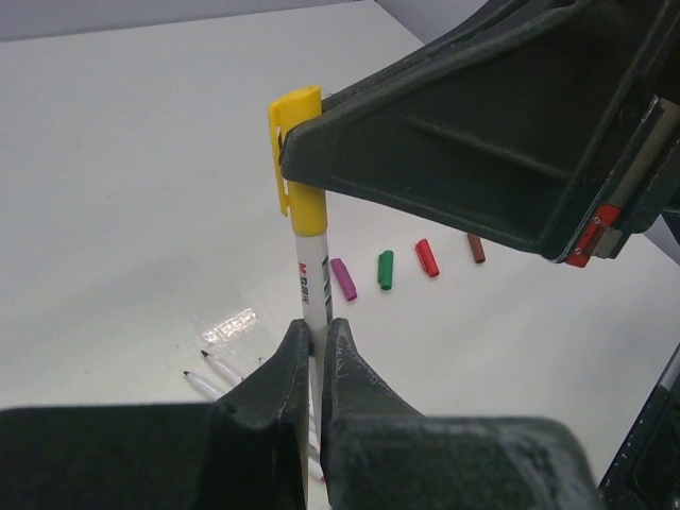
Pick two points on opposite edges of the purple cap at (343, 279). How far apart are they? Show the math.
True size: about 4.4 cm
Edges: (334, 258), (353, 300)
Apparent size = sqrt((353 - 334)^2 + (300 - 258)^2) = 46 px
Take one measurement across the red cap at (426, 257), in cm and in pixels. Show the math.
True size: about 4.2 cm
Edges: (419, 240), (434, 277)
Apparent size = sqrt((434 - 419)^2 + (277 - 240)^2) = 40 px
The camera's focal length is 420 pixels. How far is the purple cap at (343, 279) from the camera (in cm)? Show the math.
Depth = focal length * true size / apparent size = 420 * 4.4 / 46 = 40.2 cm
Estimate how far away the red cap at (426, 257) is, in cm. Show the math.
Depth = focal length * true size / apparent size = 420 * 4.2 / 40 = 44.1 cm
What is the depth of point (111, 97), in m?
0.440
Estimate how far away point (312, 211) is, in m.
0.119
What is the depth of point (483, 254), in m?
0.454
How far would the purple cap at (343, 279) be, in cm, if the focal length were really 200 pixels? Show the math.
Depth = focal length * true size / apparent size = 200 * 4.4 / 46 = 19.1 cm
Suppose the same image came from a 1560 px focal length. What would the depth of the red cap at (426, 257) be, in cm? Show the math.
Depth = focal length * true size / apparent size = 1560 * 4.2 / 40 = 163.8 cm
